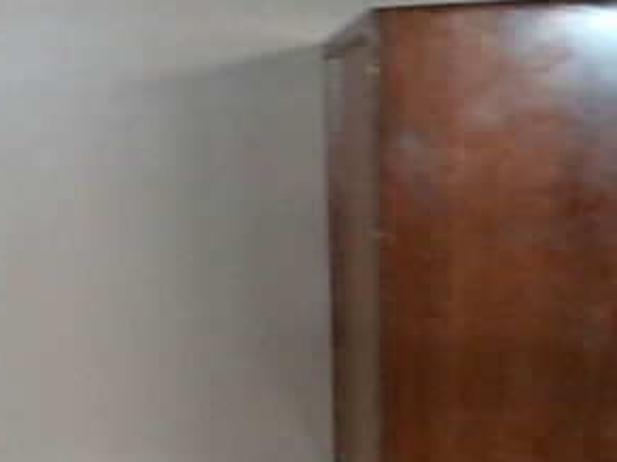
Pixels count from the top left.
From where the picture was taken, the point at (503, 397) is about 45 cm away.
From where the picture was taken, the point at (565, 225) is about 44 cm away.
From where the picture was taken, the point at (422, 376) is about 44 cm away.
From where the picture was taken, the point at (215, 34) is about 61 cm away.
